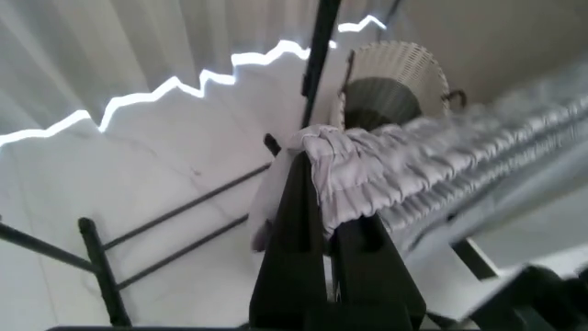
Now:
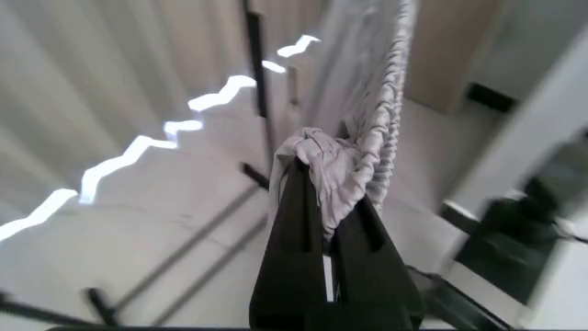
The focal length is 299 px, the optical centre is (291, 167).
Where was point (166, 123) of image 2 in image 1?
[202, 71]
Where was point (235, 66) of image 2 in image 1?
[289, 30]
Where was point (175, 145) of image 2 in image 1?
[203, 95]
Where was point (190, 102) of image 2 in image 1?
[233, 56]
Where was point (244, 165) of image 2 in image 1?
[269, 138]
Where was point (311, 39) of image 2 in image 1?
[372, 20]
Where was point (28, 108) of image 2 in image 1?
[65, 17]
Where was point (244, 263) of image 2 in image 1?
[243, 239]
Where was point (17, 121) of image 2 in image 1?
[50, 27]
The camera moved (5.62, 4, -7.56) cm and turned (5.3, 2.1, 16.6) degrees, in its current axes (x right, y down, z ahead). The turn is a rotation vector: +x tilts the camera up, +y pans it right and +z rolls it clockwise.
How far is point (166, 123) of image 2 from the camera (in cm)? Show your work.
Same point in image 1: (202, 71)
Lens distortion: small
Without the rotation = (202, 71) rotated by (-5.3, -2.1, -16.6) degrees = (172, 130)
Disparity in y = 130 - 123 = 7 px, too small to triangulate
Depth ≈ 143.1 cm
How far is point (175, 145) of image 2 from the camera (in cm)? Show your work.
Same point in image 1: (203, 95)
Lens distortion: small
Without the rotation = (203, 95) rotated by (-5.3, -2.1, -16.6) degrees = (179, 152)
Disparity in y = 152 - 145 = 7 px, too small to triangulate
Depth ≈ 144.2 cm
